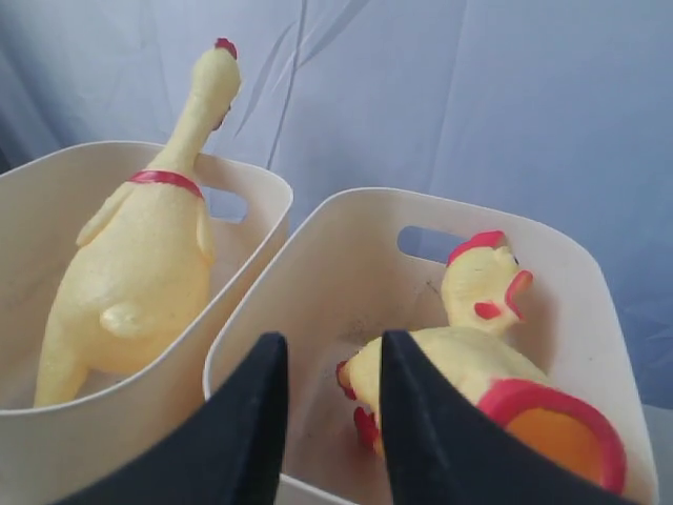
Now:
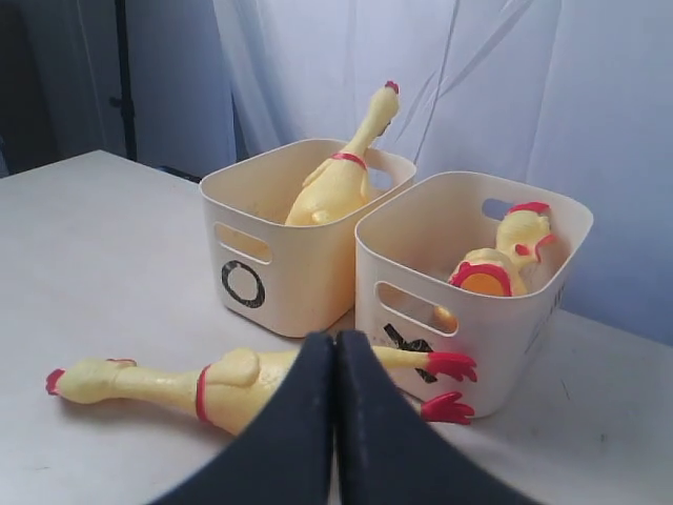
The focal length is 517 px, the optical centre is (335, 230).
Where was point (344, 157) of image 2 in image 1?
[157, 178]
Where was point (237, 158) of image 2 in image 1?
out of view
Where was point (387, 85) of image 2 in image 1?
[219, 45]
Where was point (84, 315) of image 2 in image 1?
out of view
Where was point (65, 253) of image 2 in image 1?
out of view
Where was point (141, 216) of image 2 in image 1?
out of view
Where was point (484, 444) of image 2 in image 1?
out of view
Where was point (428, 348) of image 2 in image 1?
out of view
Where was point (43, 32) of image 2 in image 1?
out of view
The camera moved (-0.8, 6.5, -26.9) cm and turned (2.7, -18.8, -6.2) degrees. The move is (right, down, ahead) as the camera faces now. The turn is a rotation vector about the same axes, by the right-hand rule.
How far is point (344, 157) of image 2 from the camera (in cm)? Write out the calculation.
Same point in image 1: (157, 178)
Lens distortion: small
With the camera's turn undone = (157, 178) rotated by (-2.7, 18.8, 6.2) degrees = (338, 196)
Shift in y = 196 - 157 = 39 px
Pixels from centre = 196 - 230 = -34 px
Depth = (focal length * move down - pixels from centre * move ahead) / shift = (517 * 6.5 - (-34) * (-26.9)) / 39 = (3360.5 - 914.6) / 39 = 2445.9 / 39 = 62.7 cm
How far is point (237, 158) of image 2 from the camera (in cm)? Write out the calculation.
Same point in image 1: out of view, so can't triangulate
Depth: about 125.5 cm
